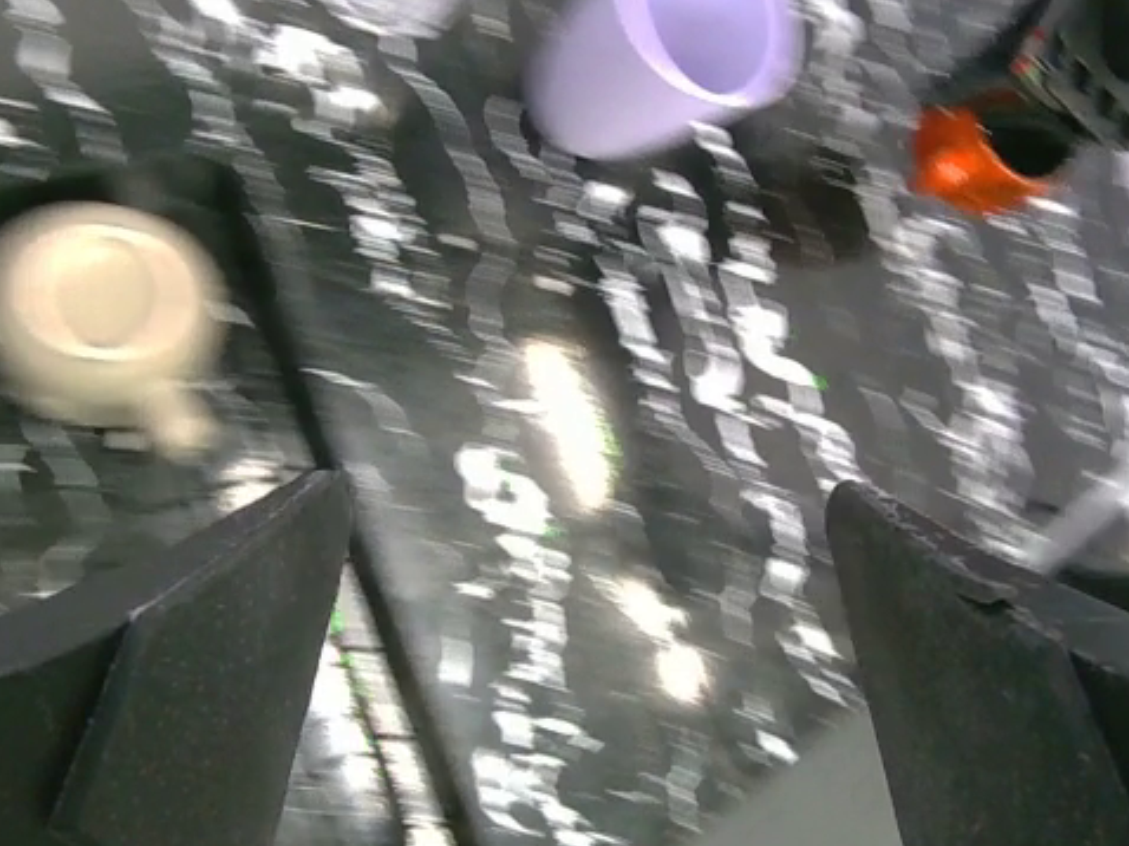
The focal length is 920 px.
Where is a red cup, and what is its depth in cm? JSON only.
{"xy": [974, 159], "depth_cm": 44.6}
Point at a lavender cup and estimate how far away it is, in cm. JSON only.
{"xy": [679, 24], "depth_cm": 40.3}
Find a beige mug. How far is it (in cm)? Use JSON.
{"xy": [95, 296], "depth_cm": 26.1}
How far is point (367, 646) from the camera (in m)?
0.363
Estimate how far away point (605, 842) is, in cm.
40.2
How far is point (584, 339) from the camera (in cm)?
42.8
